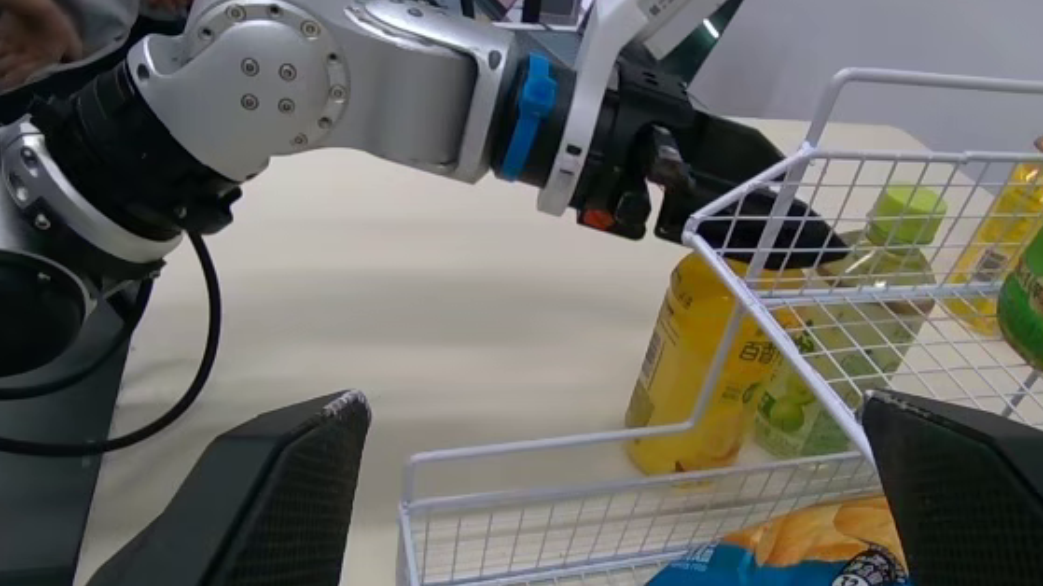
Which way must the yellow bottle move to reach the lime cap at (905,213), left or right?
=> right
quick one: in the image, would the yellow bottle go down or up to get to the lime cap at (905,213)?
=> up
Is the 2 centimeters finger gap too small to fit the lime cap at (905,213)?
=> yes
